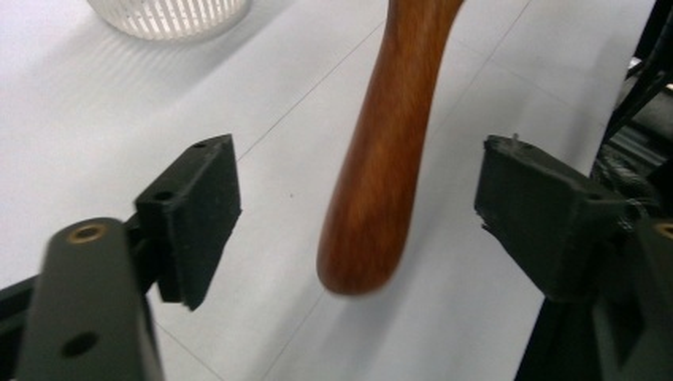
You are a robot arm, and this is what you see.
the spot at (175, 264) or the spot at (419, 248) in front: the spot at (175, 264)
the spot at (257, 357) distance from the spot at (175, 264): 11 centimeters
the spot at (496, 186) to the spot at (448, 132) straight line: 16 centimeters
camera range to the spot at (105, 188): 20 centimeters
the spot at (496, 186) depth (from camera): 10 centimeters
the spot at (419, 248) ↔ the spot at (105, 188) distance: 19 centimeters
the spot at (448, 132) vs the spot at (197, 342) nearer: the spot at (197, 342)
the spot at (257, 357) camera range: 17 centimeters
